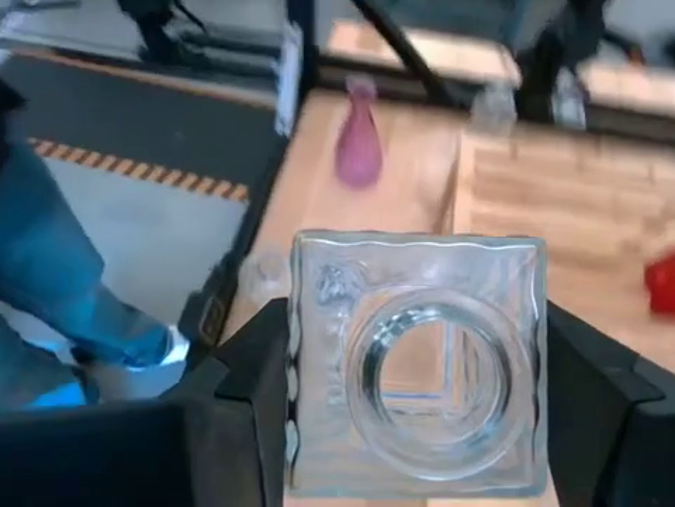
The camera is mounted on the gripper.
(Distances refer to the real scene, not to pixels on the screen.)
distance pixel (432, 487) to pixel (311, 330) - 3.9 centimeters.
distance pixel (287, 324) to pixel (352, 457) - 2.9 centimeters.
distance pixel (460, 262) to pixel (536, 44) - 64.1 centimeters.
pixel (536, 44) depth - 60.9 centimeters.
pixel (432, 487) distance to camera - 8.9 centimeters.
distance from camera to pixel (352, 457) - 9.1 centimeters.
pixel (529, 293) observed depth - 9.4 centimeters.
